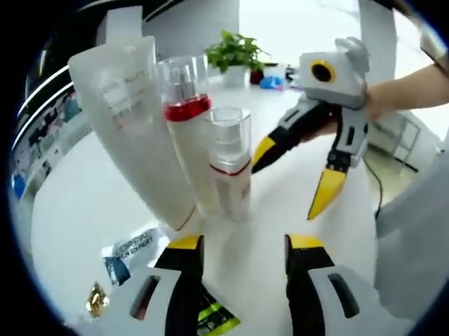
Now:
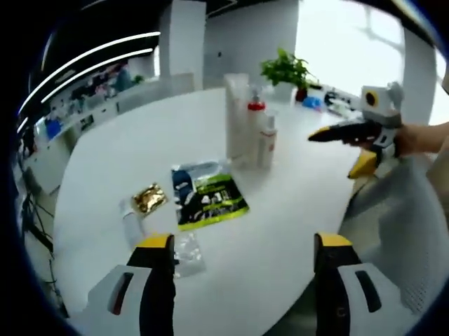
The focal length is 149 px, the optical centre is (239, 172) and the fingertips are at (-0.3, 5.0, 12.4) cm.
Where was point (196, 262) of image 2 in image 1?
out of view
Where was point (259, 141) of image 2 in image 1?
[215, 181]
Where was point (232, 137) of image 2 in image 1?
[151, 195]
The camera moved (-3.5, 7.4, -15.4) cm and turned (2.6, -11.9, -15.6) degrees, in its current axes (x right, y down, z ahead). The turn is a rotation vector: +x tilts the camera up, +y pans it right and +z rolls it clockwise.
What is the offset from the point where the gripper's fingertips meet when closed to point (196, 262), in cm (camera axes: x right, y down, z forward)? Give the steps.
Same point in image 1: out of view, so can't triangulate
Estimated depth ≈ 16.5 cm
Right of the camera ≈ -5.6 cm
Down from the camera ≈ 12.0 cm
From the fingertips = (right, down, depth) - fingertips = (-5.6, 12.0, 16.5) - (-0.3, 5.0, 12.4) = (-5.3, 7.0, 4.1) cm
Between the fingers? no
